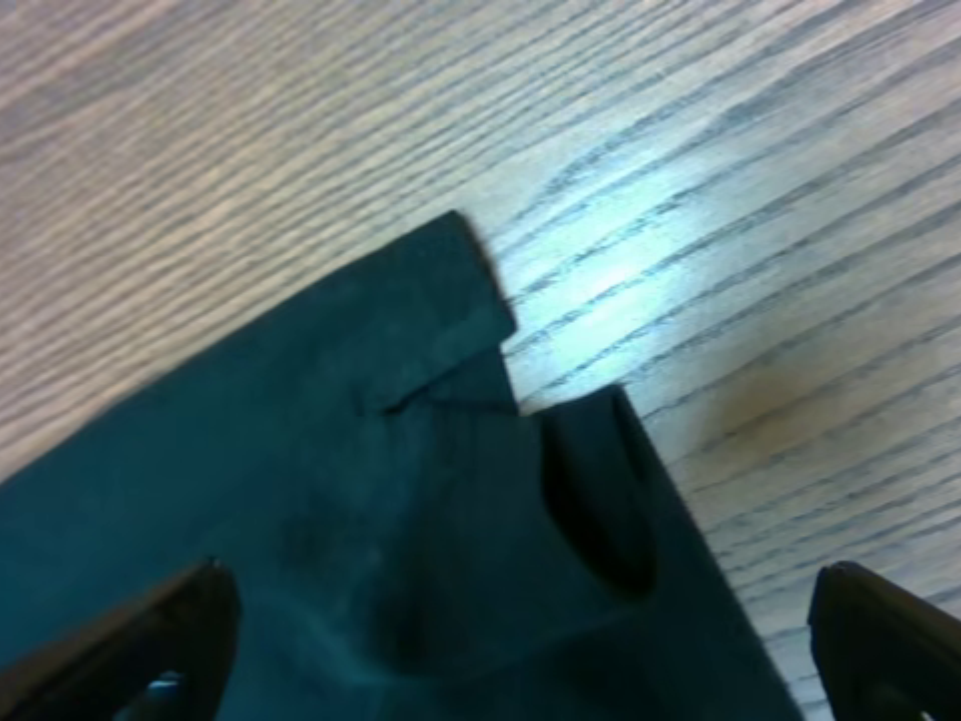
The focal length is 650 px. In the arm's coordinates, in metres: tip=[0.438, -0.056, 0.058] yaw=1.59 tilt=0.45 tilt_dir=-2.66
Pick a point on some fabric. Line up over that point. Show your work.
Fabric: at (455, 539)
Spot straight below the gripper: (580, 491)
Gap right in the picture ≈ -0.032 m
Gap up in the picture ≈ -0.014 m
Picture right, in the arm's axes = (cos(yaw), sin(yaw)) = (cos(1.59), sin(1.59)) = (-0.019, 1.000)
Picture up, in the arm's axes = (-sin(yaw), cos(yaw)) = (-1.000, -0.019)
Move = gap right × picture right + gap up × picture up = -0.032 × (-0.019, 1.000) + (-0.014) × (-1.000, -0.019) = (0.015, -0.032) m
New position = tip + move = (0.438, -0.056) + (0.015, -0.032) = (0.453, -0.088) m
Length of the move = √(0.015² + (-0.032)²) = 0.035 m
Lined up to begin with (within 0.02 m)? 0.035 ≥ 0.02, so no
